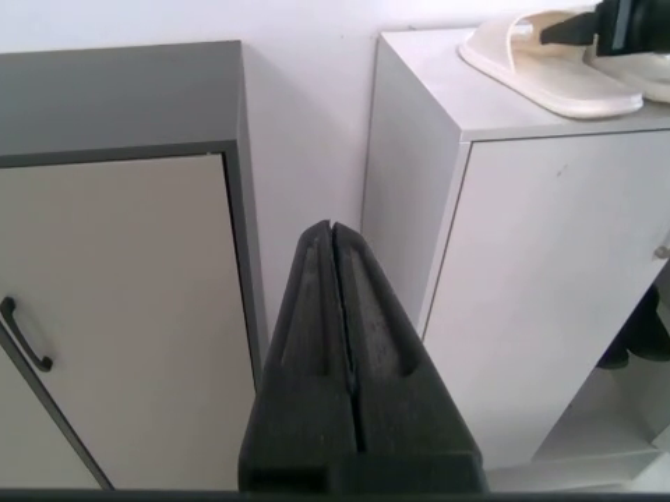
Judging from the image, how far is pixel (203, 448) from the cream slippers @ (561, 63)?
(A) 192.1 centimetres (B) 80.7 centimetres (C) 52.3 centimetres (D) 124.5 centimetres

(C)

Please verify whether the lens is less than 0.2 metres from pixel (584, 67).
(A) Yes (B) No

(B)

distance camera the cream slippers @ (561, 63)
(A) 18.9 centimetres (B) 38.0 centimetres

(B)

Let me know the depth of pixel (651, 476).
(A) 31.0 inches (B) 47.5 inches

(A)

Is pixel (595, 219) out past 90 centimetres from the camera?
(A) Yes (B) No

(B)

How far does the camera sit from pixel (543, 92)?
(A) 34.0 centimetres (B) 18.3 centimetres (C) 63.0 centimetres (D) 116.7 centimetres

(A)

